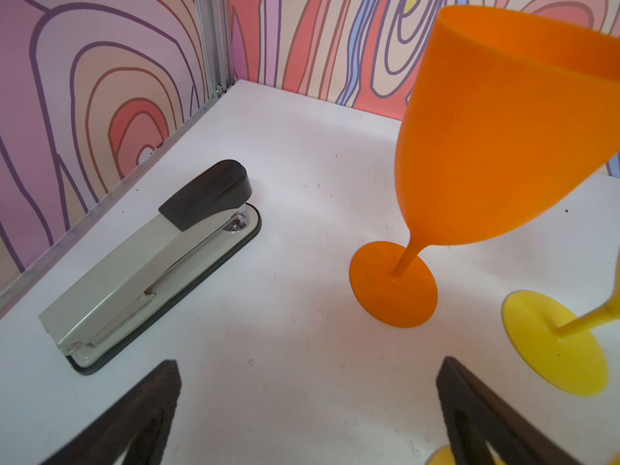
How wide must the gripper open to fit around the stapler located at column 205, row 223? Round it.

5 cm

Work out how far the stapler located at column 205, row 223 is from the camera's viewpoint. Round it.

18 cm

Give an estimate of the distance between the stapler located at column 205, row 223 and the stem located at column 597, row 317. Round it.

27 cm

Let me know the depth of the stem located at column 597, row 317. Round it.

18 cm

